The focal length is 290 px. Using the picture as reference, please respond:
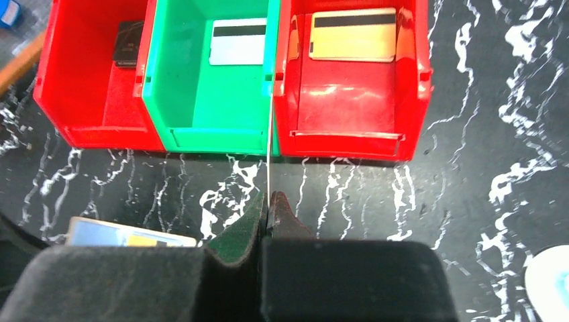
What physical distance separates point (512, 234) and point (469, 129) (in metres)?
0.10

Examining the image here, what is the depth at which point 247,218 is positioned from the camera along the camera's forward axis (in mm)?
104

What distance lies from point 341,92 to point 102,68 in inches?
11.27

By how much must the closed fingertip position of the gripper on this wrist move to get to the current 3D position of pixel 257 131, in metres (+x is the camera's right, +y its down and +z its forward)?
(-0.017, -0.048, 0.123)

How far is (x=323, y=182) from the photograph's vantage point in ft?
0.98

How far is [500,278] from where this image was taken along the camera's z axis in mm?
257

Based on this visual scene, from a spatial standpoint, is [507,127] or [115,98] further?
[115,98]

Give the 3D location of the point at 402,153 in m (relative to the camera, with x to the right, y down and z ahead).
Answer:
(0.104, -0.009, 0.256)

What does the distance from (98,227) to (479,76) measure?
443 mm

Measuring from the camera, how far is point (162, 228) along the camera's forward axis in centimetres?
32.1

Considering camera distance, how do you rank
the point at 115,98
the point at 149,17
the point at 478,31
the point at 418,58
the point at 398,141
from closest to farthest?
the point at 418,58
the point at 398,141
the point at 149,17
the point at 478,31
the point at 115,98

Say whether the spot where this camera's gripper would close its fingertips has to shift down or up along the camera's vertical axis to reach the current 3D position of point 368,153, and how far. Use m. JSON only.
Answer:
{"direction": "up", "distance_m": 0.027}

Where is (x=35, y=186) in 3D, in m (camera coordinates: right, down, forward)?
(-0.313, 0.029, 0.360)

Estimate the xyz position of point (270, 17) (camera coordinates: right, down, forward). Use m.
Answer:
(-0.013, -0.127, 0.250)

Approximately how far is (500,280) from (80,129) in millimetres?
435

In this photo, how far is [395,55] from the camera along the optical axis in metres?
0.30

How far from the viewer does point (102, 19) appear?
0.34 m

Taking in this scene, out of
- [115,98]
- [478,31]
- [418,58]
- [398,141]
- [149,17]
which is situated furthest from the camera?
[115,98]

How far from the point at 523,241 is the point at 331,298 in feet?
1.03

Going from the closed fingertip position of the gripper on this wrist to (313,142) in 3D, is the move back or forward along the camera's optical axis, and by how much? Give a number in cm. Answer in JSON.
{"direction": "forward", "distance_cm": 11.4}

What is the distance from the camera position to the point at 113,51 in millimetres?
359

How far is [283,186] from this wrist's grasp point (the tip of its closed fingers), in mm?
156

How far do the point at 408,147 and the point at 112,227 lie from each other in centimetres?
32.6

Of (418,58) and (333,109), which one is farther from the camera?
(333,109)

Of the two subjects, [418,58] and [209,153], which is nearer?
[418,58]

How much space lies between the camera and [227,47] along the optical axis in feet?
1.11

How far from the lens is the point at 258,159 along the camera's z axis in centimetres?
31.4
